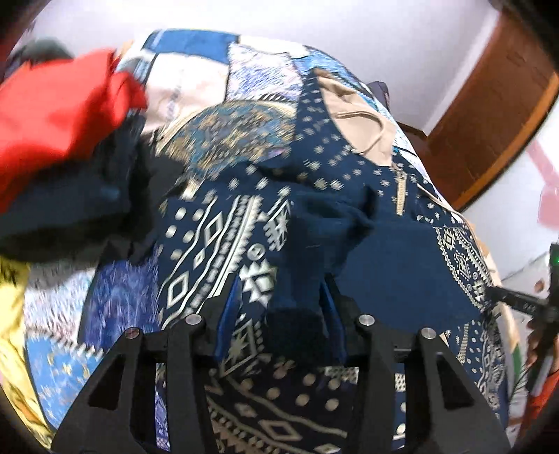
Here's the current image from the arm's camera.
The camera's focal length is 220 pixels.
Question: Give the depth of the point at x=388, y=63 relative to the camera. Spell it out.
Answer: one hundred five centimetres

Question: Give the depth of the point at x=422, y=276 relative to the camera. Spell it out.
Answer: eighteen centimetres

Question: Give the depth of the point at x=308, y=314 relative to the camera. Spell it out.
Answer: thirteen centimetres

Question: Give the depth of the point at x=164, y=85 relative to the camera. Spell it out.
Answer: twenty-eight centimetres

